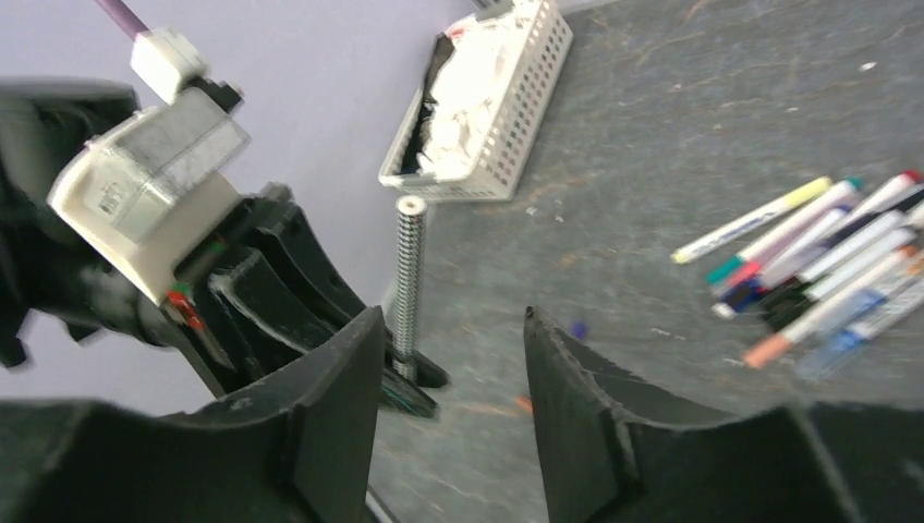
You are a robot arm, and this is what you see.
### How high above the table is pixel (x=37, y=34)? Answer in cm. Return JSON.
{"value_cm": 46.9}

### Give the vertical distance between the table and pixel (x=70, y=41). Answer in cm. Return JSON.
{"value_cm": 44.8}

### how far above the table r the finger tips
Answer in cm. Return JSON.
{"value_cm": 28.8}

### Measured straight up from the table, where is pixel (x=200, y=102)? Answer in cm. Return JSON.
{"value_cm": 36.9}

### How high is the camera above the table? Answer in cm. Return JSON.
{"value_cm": 38.7}

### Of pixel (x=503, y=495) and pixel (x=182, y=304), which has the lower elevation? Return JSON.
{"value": "pixel (x=503, y=495)"}

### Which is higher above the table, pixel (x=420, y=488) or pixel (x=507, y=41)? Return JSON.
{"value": "pixel (x=507, y=41)"}

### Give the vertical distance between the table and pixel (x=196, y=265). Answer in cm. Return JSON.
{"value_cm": 34.1}

